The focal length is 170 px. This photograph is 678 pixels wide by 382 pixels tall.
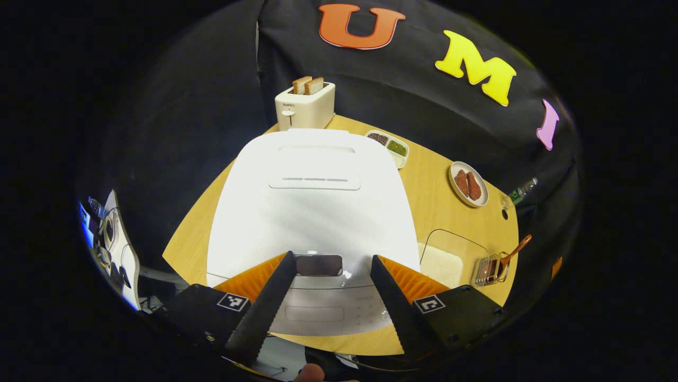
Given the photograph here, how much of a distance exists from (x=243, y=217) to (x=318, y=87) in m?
0.434

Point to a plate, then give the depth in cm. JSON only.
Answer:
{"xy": [453, 175], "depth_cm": 43.9}

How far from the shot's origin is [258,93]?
0.550m

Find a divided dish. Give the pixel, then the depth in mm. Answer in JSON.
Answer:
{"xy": [391, 146], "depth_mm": 497}

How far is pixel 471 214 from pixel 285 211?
48.5cm

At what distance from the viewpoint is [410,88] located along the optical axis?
445 millimetres

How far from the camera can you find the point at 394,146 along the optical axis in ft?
1.634

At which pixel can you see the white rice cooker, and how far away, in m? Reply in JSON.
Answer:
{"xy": [312, 212], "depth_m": 0.167}

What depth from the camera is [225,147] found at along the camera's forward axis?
59.6 cm

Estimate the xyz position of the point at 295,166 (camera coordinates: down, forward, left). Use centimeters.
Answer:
(-3.6, 19.7, 5.1)

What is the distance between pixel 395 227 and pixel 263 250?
0.134 m

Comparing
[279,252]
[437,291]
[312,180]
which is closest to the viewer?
[437,291]

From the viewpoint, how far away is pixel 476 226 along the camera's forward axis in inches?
13.72

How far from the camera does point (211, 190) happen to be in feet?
1.080

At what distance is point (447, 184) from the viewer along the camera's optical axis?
42.6 cm

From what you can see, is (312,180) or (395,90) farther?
(395,90)

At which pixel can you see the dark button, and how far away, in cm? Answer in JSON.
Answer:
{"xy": [317, 265], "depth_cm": 13.8}

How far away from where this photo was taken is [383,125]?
60.1 cm

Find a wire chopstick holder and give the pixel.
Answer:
(490, 270)

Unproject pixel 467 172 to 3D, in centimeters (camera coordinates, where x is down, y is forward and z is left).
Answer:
(-8.4, 45.8, -45.6)

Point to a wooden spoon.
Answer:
(521, 245)

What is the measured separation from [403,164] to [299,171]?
0.346 meters

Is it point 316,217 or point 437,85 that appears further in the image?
point 437,85
